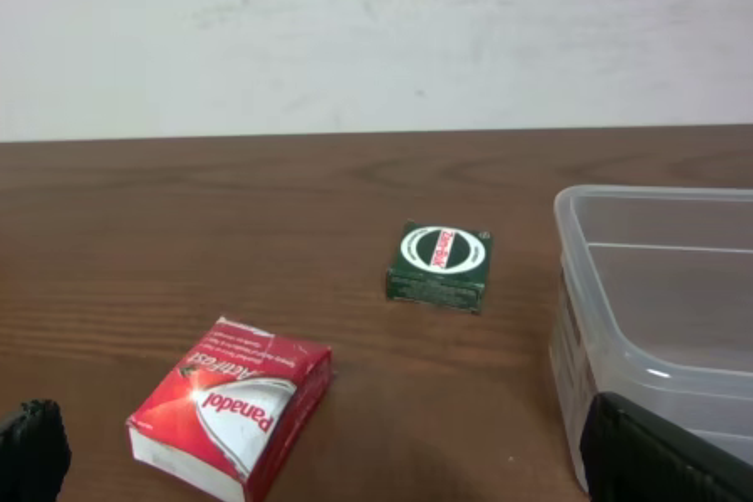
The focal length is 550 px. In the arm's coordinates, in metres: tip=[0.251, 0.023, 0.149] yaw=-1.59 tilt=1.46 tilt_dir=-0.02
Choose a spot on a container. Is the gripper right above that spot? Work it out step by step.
Container: pixel (700, 329)
Where the gripper would land: below the picture
Error right in the picture: about 0.224 m
Error up in the picture: about 0.178 m
Picture right, in the arm's axes = (cos(yaw), sin(yaw)) = (cos(-1.59), sin(-1.59)) = (-0.019, -1.000)
Picture up, in the arm's axes = (-sin(yaw), cos(yaw)) = (1.000, -0.019)
Move = error right * picture right + error up * picture up = 0.224 * (-0.019, -1.000) + 0.178 * (1.000, -0.019) = (0.174, -0.227) m
Goal = tip + move = (0.251, 0.023) + (0.174, -0.227) = (0.425, -0.204) m
Distance to move = sqrt(0.174^2 + (-0.227)^2) = 0.286 m
Lined up (within 0.02 m)? 0.286 >= 0.02, so no
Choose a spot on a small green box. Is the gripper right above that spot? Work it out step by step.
Small green box: pixel (438, 271)
Where the gripper would land: below the picture
Error right in the picture: about 0.075 m
Error up in the picture: about 0.220 m
Picture right, in the arm's axes = (cos(yaw), sin(yaw)) = (cos(-1.59), sin(-1.59)) = (-0.019, -1.000)
Picture up, in the arm's axes = (-sin(yaw), cos(yaw)) = (1.000, -0.019)
Move = error right * picture right + error up * picture up = 0.075 * (-0.019, -1.000) + 0.220 * (1.000, -0.019) = (0.219, -0.079) m
Goal = tip + move = (0.251, 0.023) + (0.219, -0.079) = (0.470, -0.056) m
Distance to move = sqrt(0.219^2 + (-0.079)^2) = 0.233 m
Lined up (within 0.02 m)? 0.233 >= 0.02, so no
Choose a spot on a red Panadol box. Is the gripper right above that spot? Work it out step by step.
Red Panadol box: pixel (218, 420)
Where the gripper would land: below the picture
Error right in the picture: about -0.049 m
Error up in the picture: about 0.105 m
Picture right, in the arm's axes = (cos(yaw), sin(yaw)) = (cos(-1.59), sin(-1.59)) = (-0.019, -1.000)
Picture up, in the arm's axes = (-sin(yaw), cos(yaw)) = (1.000, -0.019)
Move = error right * picture right + error up * picture up = -0.049 * (-0.019, -1.000) + 0.105 * (1.000, -0.019) = (0.106, 0.047) m
Goal = tip + move = (0.251, 0.023) + (0.106, 0.047) = (0.357, 0.070) m
Distance to move = sqrt(0.106^2 + 0.047^2) = 0.116 m
Lined up (within 0.02 m)? 0.116 >= 0.02, so no
